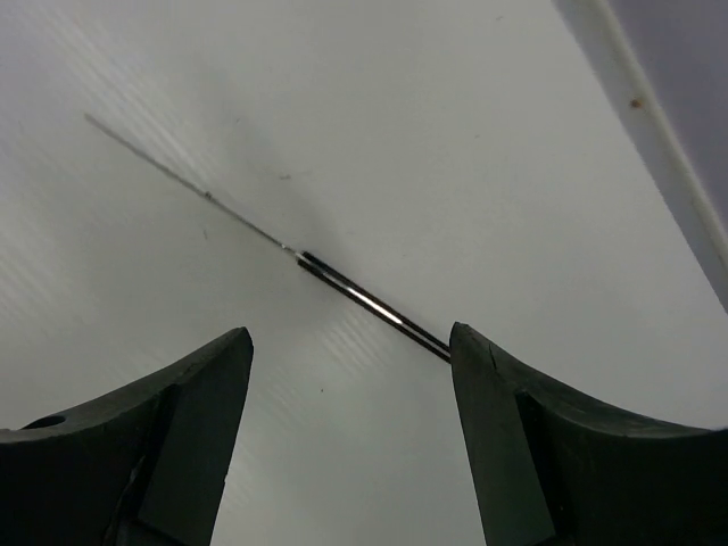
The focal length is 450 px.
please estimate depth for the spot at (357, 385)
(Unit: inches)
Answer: 10.3 in
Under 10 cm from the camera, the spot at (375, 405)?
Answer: no
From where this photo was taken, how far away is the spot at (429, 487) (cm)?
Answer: 28.2 cm
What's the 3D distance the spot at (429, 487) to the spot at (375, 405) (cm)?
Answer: 6.8 cm
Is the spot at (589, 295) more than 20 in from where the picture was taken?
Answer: no
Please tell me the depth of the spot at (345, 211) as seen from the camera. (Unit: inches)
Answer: 9.7 in
